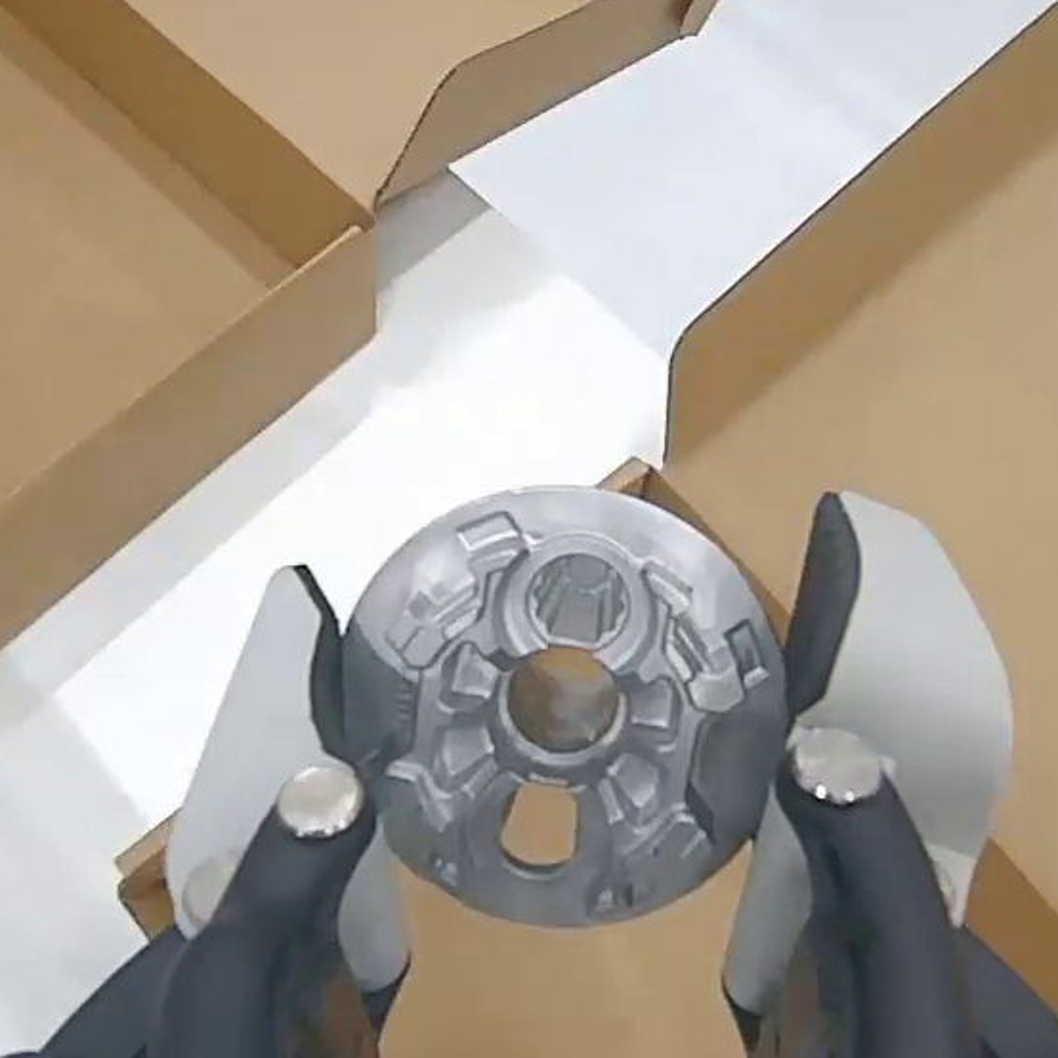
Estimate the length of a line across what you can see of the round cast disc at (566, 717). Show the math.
Physical size ≈ 5.4 cm
Opposite edges: (546, 489), (585, 923)
Size in pixels = sqrt((585 - 546)^2 + (923 - 489)^2) = 436 px
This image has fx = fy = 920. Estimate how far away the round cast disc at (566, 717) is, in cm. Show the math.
Distance = focal length * physical size / size in pixels = 920 * 5.4 / 436 = 11.4 cm
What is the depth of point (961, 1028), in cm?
6.8
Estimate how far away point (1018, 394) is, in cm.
31.3
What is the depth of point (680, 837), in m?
0.113
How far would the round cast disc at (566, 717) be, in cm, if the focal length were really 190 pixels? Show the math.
Distance = focal length * physical size / size in pixels = 190 * 5.4 / 436 = 2.4 cm
